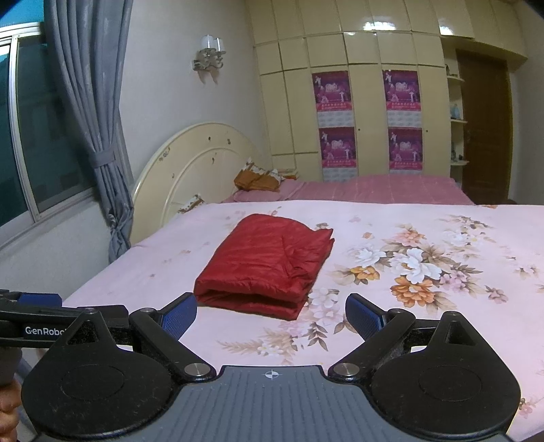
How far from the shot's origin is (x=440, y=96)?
1.883m

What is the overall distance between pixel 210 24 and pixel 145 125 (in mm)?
1179

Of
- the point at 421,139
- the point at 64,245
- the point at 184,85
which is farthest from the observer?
the point at 421,139

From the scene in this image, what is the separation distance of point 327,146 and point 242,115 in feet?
3.061

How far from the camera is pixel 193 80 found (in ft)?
4.765

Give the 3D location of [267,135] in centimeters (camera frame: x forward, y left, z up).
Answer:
(259.2, 7.8, 107.8)

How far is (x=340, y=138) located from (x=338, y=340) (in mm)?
2445

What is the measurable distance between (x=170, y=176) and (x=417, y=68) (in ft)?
8.084

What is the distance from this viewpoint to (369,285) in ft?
1.512

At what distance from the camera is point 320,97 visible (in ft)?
7.506

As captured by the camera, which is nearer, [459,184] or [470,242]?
[470,242]

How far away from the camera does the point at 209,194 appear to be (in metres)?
1.630

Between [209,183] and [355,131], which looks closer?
[209,183]

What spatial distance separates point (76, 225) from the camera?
33.67 inches

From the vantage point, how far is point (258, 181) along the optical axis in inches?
78.96

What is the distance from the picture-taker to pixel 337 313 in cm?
40.7

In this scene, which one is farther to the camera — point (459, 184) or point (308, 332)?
point (459, 184)

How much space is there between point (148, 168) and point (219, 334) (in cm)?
102.8

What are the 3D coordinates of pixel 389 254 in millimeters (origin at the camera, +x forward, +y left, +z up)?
(547, -265, -43)

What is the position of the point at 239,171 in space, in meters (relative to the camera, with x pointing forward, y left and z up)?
(2.018, 0.282, 0.527)

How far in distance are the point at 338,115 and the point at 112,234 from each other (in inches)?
89.32

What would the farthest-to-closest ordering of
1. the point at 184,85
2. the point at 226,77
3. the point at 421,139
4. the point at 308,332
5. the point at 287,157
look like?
the point at 287,157
the point at 421,139
the point at 226,77
the point at 184,85
the point at 308,332

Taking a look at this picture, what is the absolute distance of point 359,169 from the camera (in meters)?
2.503
